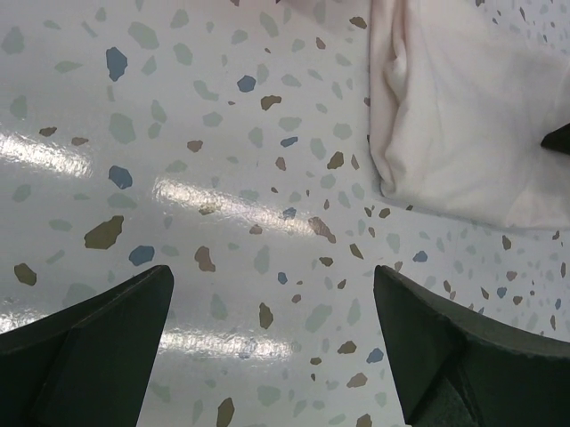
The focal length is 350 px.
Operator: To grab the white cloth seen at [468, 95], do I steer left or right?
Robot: Right.
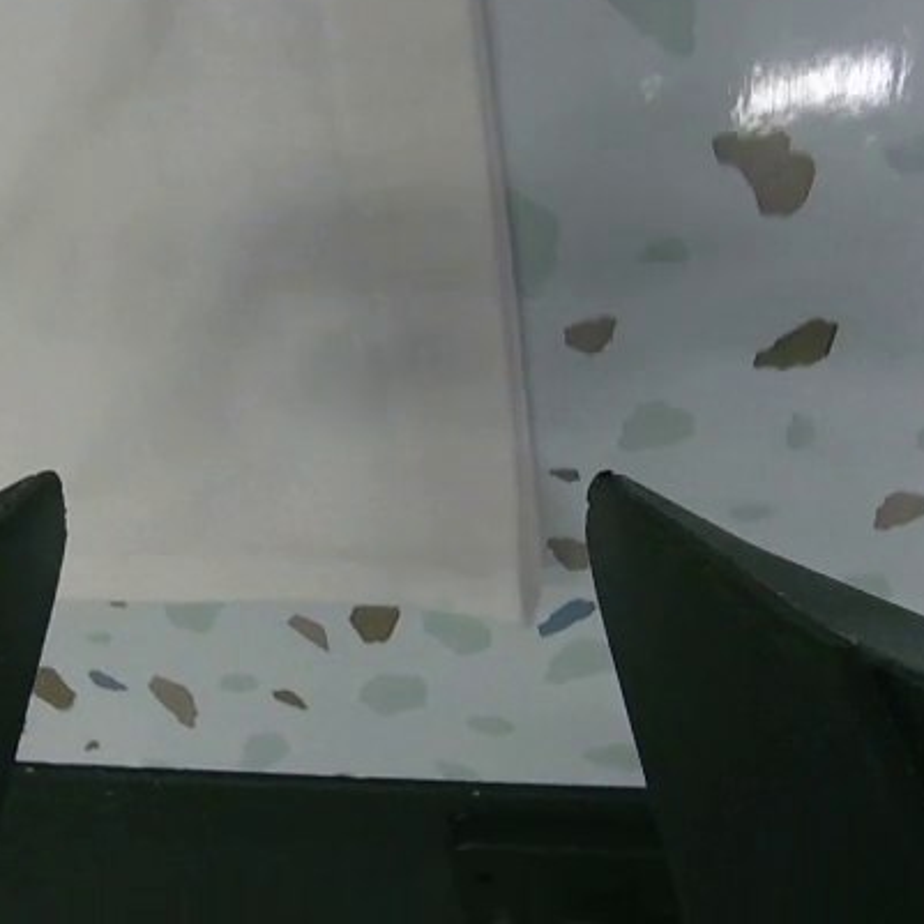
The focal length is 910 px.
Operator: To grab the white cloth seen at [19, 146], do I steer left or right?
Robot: Left.
